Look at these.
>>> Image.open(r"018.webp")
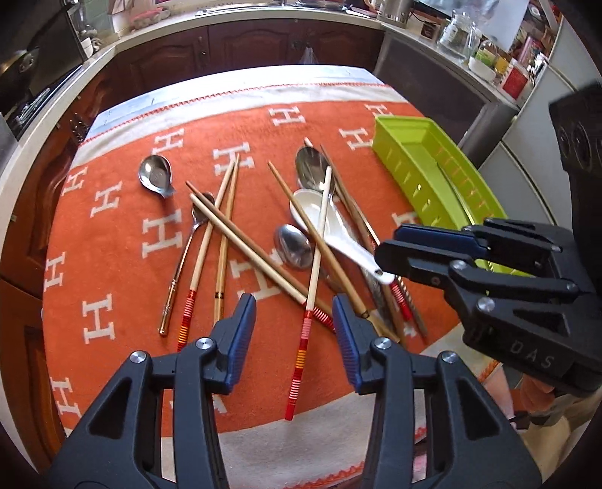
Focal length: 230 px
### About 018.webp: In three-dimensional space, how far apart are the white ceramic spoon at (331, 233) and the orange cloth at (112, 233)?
Around 23.4 cm.

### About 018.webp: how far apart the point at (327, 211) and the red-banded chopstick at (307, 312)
Around 9.7 cm.

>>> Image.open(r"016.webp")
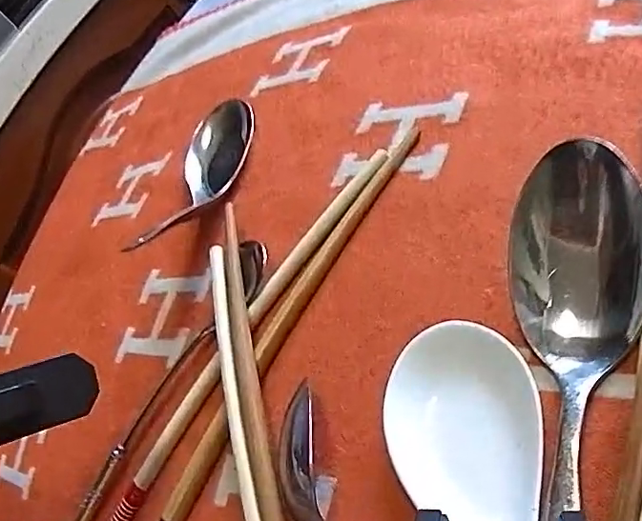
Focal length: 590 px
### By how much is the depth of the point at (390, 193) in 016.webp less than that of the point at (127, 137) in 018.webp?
6.6 cm.

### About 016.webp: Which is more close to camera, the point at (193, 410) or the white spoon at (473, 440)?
The white spoon at (473, 440).

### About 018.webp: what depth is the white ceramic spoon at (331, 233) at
Around 20.9 cm.

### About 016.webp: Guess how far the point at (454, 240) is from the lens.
Around 18.1 cm.

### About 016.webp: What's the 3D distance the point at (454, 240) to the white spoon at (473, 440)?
Around 6.8 cm.

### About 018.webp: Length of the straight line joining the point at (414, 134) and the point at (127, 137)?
Around 45.2 cm.

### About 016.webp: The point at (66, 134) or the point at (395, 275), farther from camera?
The point at (66, 134).

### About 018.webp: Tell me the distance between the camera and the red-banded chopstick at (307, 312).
Around 17.4 cm.

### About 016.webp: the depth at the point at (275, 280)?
Around 20.8 cm.

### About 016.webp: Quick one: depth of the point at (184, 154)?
Around 31.2 cm.

